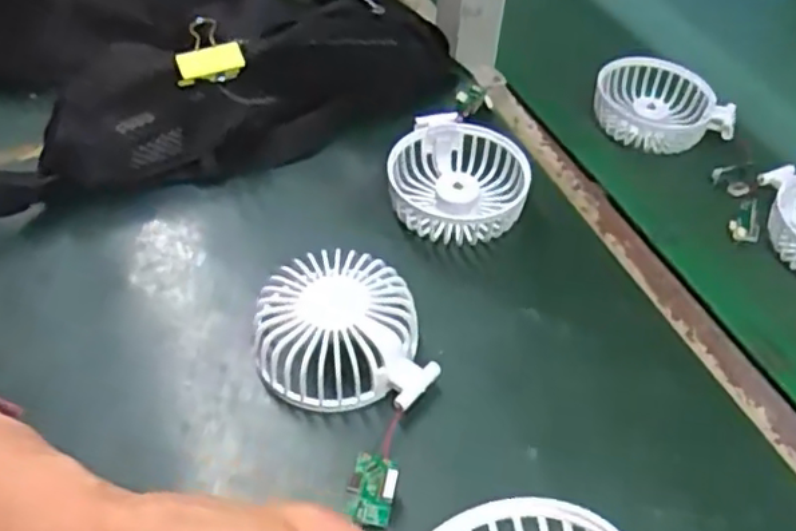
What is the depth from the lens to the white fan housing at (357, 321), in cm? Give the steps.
Edge pixels: (256, 365), (439, 365)
True size across the line of sight ≈ 9.8 cm
Size in pixels = 439 - 256 = 183 px
Focal length ≈ 780 px
Depth = focal length · true size / size in pixels = 780 · 9.8 / 183 = 41.8 cm
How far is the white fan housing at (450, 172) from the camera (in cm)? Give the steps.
Edge pixels: (387, 179), (532, 179)
True size across the line of sight ≈ 9.7 cm
Size in pixels = 532 - 387 = 145 px
Depth = focal length · true size / size in pixels = 780 · 9.7 / 145 = 52.2 cm
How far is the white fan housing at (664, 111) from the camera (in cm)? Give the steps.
Edge pixels: (594, 90), (735, 125)
True size across the line of sight ≈ 11.3 cm
Size in pixels = √((735 - 594)² + (125 - 90)²) = 145 px
Depth = focal length · true size / size in pixels = 780 · 11.3 / 145 = 60.8 cm
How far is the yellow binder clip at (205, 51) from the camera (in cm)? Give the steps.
Edge pixels: (174, 58), (245, 58)
True size across the line of sight ≈ 4.7 cm
Size in pixels = 245 - 174 = 71 px
Depth = focal length · true size / size in pixels = 780 · 4.7 / 71 = 51.6 cm
